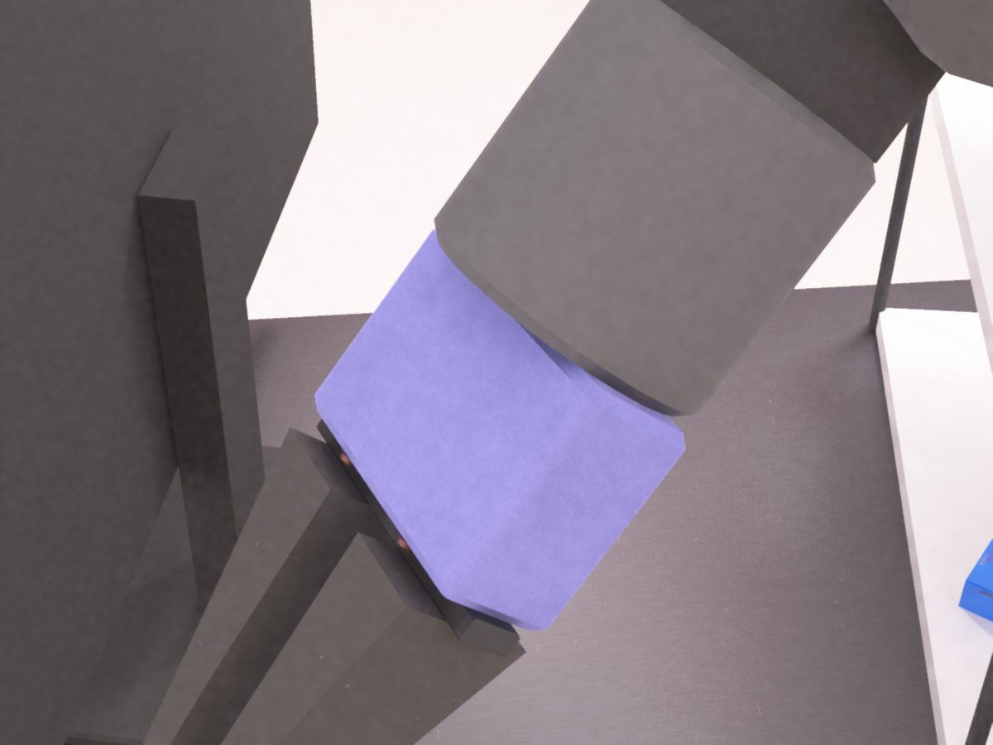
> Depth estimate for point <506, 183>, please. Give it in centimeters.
~35.5 cm
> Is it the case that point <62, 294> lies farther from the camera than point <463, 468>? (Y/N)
Y
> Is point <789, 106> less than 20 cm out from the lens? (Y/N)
N
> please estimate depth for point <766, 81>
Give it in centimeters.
~33.8 cm
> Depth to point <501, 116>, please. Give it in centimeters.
~245.4 cm
